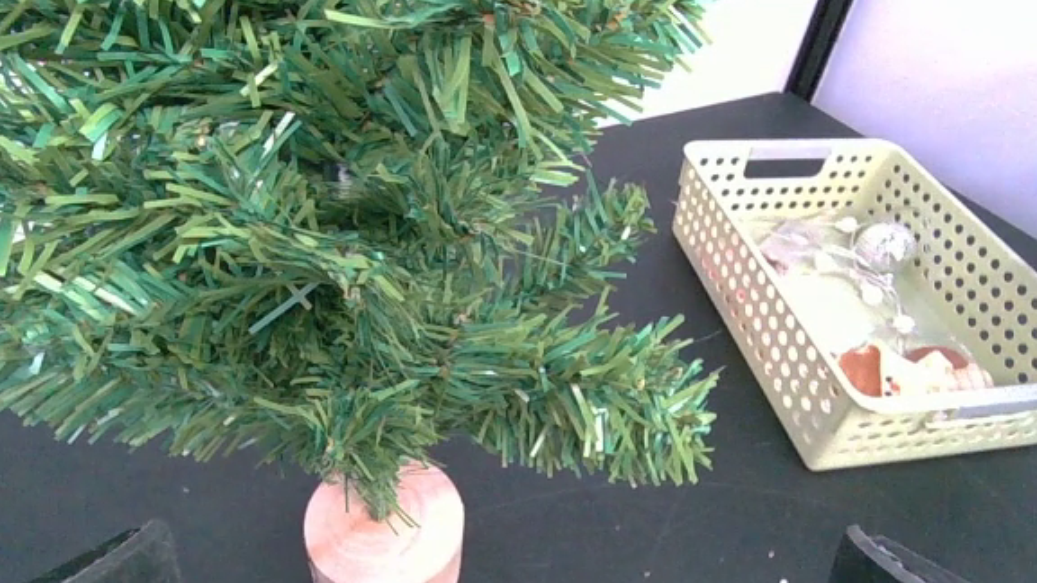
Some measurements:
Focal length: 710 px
which direction does the tree need to be dragged to reach the basket at column 1010, row 319, right or left? Return JSON. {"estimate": "right"}
Left or right: which way does the silver ball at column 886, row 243 travel to reach the tree in this shot? Return JSON. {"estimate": "left"}
Is the silver ball over 70 millimetres wide? Return JSON. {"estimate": false}
